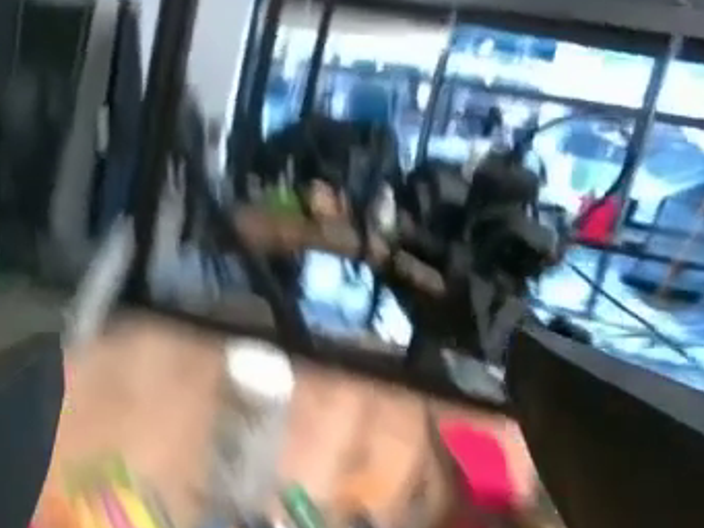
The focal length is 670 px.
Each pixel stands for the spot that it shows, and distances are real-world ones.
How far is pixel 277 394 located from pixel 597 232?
4.607m

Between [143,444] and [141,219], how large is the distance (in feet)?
1.099

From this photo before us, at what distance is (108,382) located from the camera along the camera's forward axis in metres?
0.607

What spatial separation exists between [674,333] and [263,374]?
15.763 feet

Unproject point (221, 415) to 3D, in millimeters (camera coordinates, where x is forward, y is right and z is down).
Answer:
(435, -86, 99)

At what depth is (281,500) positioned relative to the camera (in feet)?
1.595

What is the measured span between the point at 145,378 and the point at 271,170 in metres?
1.498

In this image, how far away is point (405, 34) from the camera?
4.549 metres

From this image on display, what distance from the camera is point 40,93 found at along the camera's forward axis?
322.2 cm

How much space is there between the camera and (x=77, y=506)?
1.064 feet

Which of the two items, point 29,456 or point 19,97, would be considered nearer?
point 29,456

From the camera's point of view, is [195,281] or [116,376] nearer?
[116,376]

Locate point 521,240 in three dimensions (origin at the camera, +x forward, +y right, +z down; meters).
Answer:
(0.588, 0.136, -0.020)

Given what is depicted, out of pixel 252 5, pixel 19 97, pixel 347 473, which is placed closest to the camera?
pixel 347 473

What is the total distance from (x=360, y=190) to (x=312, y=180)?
0.173 metres

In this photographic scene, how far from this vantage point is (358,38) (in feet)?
14.996

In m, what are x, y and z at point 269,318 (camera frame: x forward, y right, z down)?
(0.819, -0.103, 0.067)

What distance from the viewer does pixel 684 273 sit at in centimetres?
471.8

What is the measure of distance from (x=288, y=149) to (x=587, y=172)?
3.144 m

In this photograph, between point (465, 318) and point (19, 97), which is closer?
point (465, 318)

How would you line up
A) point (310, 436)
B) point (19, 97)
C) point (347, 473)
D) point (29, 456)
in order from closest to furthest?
point (29, 456) < point (347, 473) < point (310, 436) < point (19, 97)

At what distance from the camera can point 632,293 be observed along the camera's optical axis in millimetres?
4759

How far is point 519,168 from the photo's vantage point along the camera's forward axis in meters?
0.646
